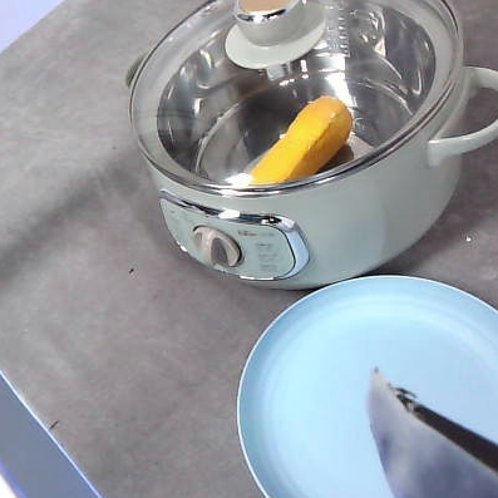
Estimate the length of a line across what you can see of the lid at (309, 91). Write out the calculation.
Real size ≈ 23.2 cm
Endpoints: (132, 91), (448, 91)
Size in pixels = 448 − 132 = 316 px
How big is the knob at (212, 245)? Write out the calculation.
Real size ≈ 3.3 cm
Endpoints: (195, 244), (239, 248)
Size in pixels = √((239 − 195)² + (248 − 244)²) = 44 px
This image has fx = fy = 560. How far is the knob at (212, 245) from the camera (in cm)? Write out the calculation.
Distance from the camera = focal length × real size ÷ size in pixels = 560 × 3.3 ÷ 44 = 42.0 cm
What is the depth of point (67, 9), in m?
0.861
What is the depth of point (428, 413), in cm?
11.5
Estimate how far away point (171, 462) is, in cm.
42.7
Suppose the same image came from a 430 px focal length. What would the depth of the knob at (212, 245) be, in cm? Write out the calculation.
Distance from the camera = focal length × real size ÷ size in pixels = 430 × 3.3 ÷ 44 = 32.2 cm
